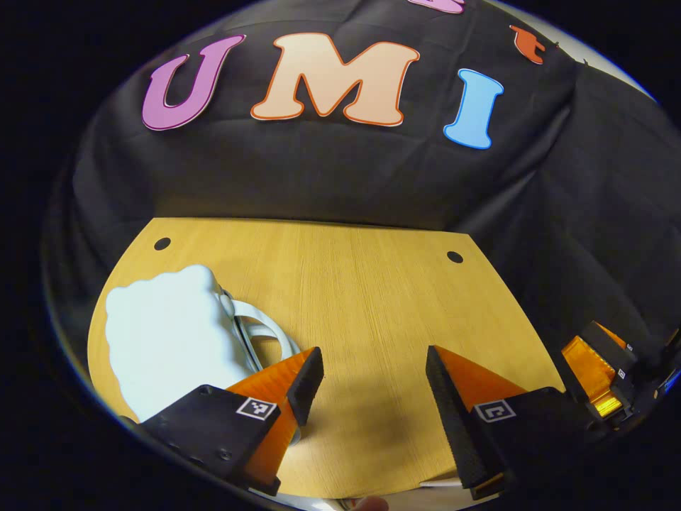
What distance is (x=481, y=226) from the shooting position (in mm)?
715

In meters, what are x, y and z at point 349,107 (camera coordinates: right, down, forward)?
(0.003, -0.372, 0.405)

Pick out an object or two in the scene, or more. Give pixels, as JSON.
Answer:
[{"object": "white suitcase", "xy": [163, 337]}]

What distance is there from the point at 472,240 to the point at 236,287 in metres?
0.760

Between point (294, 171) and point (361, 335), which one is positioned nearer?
point (361, 335)

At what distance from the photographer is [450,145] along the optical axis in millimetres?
484

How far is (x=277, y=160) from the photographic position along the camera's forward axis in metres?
0.495

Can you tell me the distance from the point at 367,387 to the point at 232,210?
59.5 centimetres

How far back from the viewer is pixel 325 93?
0.370 meters

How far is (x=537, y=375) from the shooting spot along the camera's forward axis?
0.306 meters

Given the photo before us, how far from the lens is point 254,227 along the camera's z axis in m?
0.605

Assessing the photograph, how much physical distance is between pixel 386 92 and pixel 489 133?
0.324 m

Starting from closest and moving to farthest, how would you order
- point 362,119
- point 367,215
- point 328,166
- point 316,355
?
point 316,355 → point 362,119 → point 328,166 → point 367,215

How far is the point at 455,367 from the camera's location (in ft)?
0.334

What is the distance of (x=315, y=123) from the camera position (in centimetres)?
42.9

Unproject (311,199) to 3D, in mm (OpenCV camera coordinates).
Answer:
(-80, -170, 589)

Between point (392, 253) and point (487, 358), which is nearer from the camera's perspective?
point (487, 358)

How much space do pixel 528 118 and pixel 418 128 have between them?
405mm
